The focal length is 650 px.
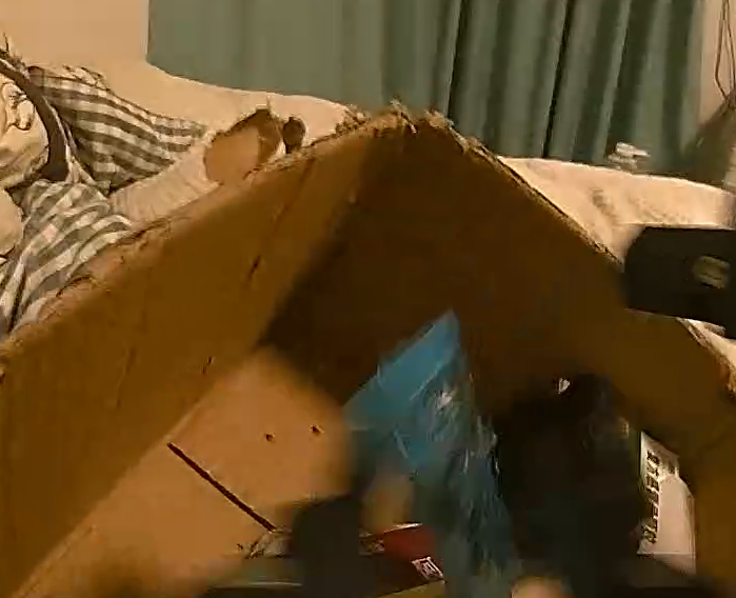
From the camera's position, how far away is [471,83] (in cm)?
243.2

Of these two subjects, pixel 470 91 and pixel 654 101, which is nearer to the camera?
pixel 654 101

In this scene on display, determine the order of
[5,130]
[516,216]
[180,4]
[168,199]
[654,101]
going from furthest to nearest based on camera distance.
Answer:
[654,101]
[180,4]
[168,199]
[5,130]
[516,216]

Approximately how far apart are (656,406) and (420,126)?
0.167 m

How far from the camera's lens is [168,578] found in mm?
226

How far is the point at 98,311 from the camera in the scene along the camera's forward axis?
0.134 meters

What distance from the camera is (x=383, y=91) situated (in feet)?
7.030

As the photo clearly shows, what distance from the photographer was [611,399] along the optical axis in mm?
278

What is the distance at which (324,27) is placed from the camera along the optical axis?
1572 millimetres

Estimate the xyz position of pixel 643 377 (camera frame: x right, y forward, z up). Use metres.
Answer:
(0.125, 0.274, -0.037)

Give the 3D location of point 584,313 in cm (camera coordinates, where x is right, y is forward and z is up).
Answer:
(9.4, 27.2, -0.6)

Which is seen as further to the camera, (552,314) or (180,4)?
(180,4)

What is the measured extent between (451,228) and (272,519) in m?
0.148

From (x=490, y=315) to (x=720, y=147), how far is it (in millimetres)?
1950

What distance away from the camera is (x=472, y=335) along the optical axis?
0.970ft

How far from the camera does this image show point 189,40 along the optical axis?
1121mm

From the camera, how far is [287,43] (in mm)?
1450

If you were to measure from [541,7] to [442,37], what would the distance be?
399mm

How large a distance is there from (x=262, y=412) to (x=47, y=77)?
447mm

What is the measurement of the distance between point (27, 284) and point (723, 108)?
227.9 centimetres

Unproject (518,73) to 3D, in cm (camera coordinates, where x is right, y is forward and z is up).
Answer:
(56.4, 233.6, 87.1)

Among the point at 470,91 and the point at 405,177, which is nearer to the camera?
the point at 405,177

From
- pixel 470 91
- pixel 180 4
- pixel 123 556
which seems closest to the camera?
pixel 123 556
